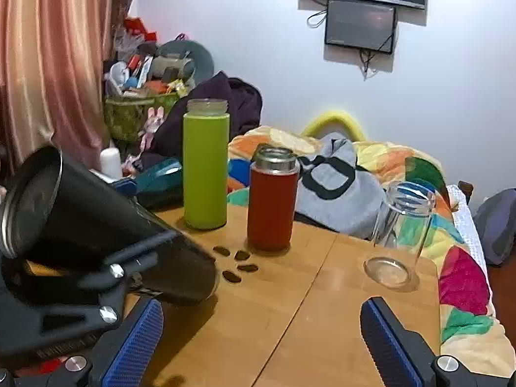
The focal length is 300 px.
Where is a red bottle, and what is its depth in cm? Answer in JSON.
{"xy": [272, 202], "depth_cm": 36.9}
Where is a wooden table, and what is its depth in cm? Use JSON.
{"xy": [315, 340], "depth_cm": 26.7}
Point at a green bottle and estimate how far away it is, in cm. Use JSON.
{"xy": [205, 165], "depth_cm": 39.5}
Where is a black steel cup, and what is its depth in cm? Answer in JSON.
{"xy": [108, 227], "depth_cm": 14.6}
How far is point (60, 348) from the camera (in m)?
0.108
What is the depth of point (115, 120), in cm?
184.6
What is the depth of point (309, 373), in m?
0.233
